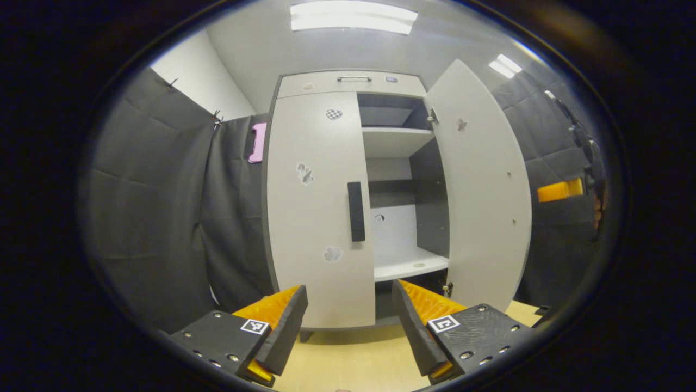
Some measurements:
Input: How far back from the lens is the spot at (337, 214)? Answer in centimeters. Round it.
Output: 42
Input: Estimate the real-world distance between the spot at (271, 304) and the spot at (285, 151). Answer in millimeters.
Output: 422
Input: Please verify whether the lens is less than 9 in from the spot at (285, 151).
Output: no
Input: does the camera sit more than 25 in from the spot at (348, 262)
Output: no
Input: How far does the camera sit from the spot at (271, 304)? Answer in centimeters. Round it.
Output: 10
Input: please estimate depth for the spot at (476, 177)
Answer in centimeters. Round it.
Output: 31
